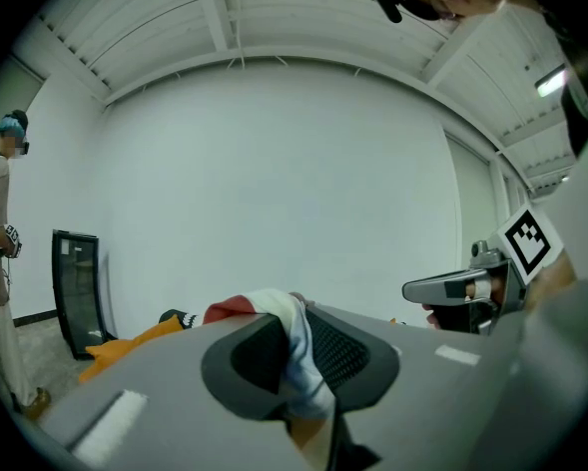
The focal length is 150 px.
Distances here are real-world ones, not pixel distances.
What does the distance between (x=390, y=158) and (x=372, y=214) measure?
461 mm

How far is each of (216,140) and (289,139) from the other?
0.49 meters

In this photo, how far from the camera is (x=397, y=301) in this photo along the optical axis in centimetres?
81.3

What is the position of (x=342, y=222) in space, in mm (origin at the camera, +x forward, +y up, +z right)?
(837, 75, 281)

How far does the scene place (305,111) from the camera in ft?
2.90

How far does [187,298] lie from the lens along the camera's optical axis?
772 millimetres

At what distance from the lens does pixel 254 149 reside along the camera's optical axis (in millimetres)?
854

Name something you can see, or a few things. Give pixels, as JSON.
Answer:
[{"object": "white beamed ceiling", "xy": [224, 22]}]

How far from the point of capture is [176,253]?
793 millimetres

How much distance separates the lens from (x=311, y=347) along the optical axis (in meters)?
0.09

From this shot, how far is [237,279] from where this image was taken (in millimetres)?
797

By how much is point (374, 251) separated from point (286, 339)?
886 millimetres

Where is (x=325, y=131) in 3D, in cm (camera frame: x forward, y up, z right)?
(87.5, 69.5, 20.7)

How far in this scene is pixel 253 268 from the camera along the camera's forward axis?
2.640ft

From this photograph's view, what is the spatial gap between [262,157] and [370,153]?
71.7cm
